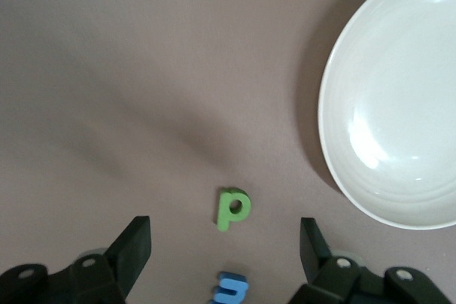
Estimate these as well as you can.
| estimated depth of the green p-shaped letter | 223 mm |
